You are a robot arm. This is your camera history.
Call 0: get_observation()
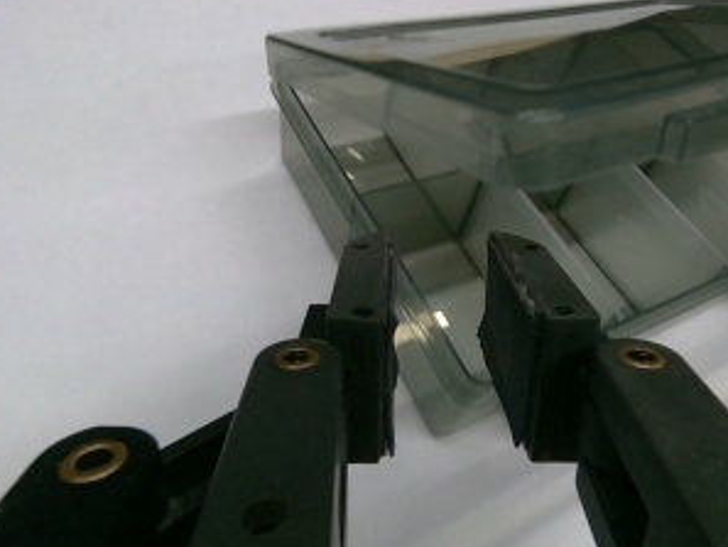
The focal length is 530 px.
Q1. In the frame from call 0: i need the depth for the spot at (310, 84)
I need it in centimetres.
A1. 16.8 cm

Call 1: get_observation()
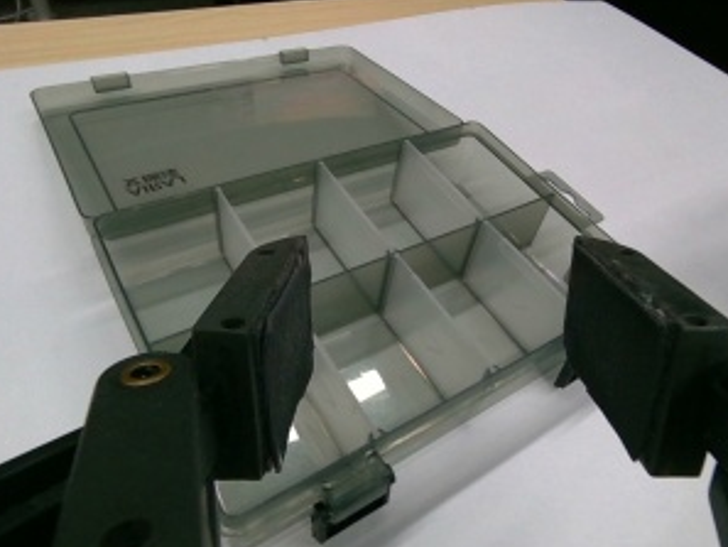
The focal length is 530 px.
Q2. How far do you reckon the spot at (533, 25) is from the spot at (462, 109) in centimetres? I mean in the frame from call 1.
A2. 18.4 cm

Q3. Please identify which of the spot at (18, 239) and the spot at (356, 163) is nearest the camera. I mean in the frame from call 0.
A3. the spot at (18, 239)

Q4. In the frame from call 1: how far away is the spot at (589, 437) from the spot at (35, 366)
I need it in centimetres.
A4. 22.2 cm

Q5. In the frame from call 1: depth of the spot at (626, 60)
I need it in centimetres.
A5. 47.0 cm

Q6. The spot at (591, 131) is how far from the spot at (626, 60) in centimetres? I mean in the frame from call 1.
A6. 14.9 cm

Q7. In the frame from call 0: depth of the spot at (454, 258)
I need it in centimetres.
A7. 19.3 cm

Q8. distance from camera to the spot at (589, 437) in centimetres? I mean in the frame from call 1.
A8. 21.6 cm

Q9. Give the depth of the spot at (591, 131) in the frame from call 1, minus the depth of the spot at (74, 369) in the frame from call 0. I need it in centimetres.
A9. 22.3 cm

